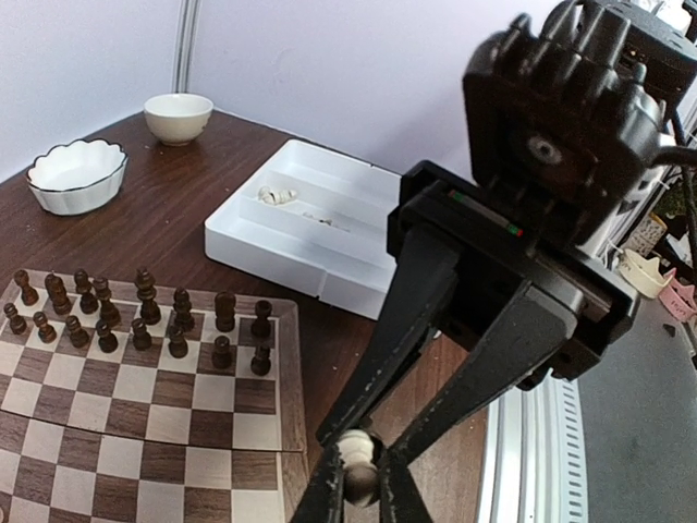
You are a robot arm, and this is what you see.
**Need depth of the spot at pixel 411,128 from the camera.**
It's roughly 65.7 cm from the lens.

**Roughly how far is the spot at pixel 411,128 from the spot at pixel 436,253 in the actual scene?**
roughly 60.6 cm

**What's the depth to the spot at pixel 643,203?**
Estimated at 56.9 cm.

